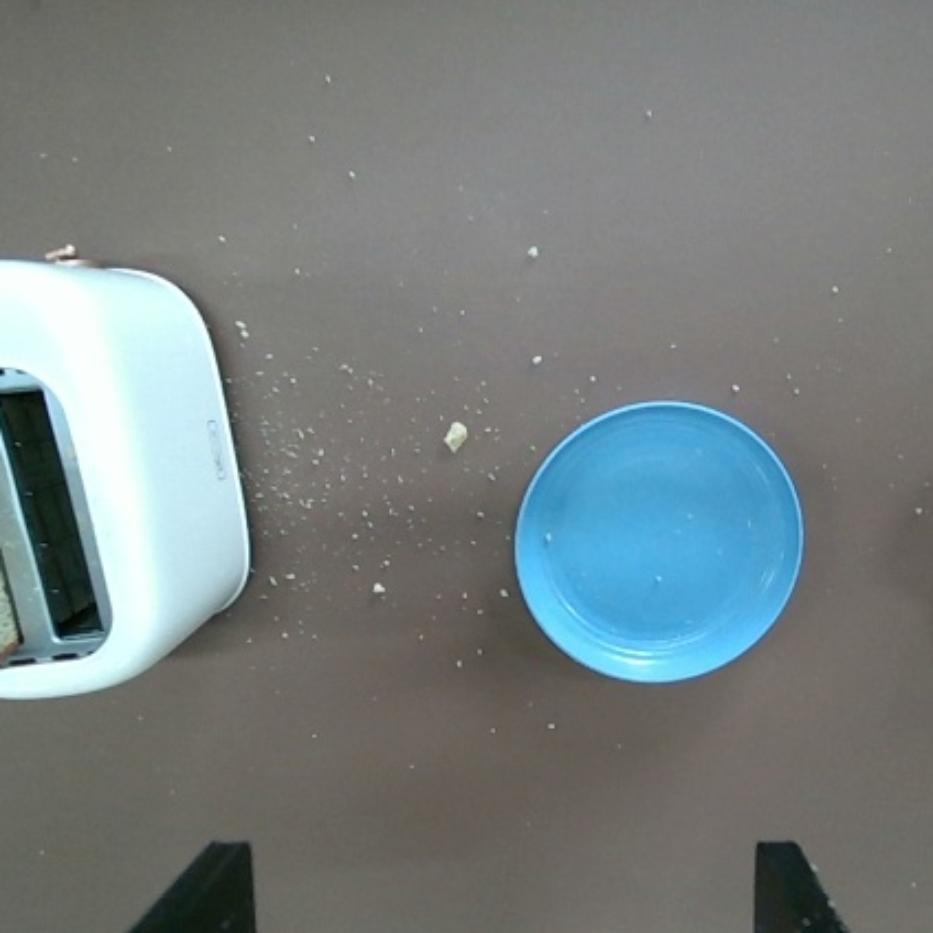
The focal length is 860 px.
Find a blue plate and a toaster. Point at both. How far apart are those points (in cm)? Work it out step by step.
Blue plate: pixel (659, 529), depth ≈ 59.7 cm
Toaster: pixel (78, 379), depth ≈ 40.8 cm
Difference across the image ≈ 30.9 cm
Depth difference = 59.7 - 40.8 = 18.9 cm
Total distance = sqrt(difference across the image^2 + depth difference^2) = sqrt(30.9^2 + 18.9^2) = 36.2 cm
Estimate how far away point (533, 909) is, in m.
0.67
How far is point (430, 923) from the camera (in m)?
0.67
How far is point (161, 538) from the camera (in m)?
0.44
